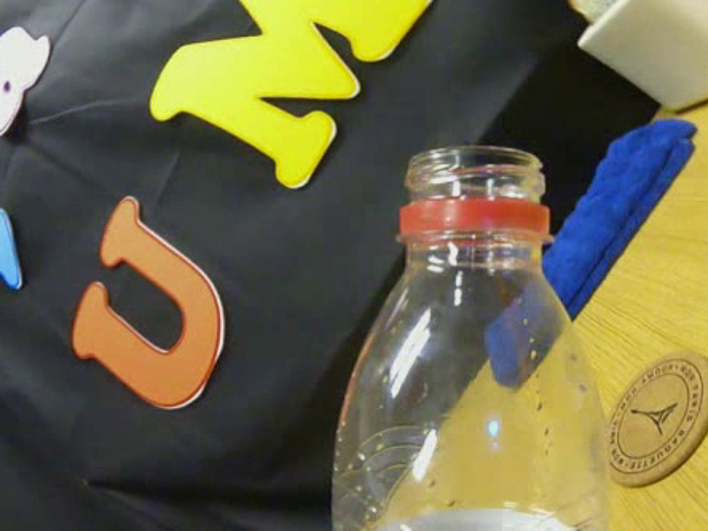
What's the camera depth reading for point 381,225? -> 579 mm
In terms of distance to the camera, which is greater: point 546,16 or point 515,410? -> Point 546,16
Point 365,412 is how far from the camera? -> 88 mm
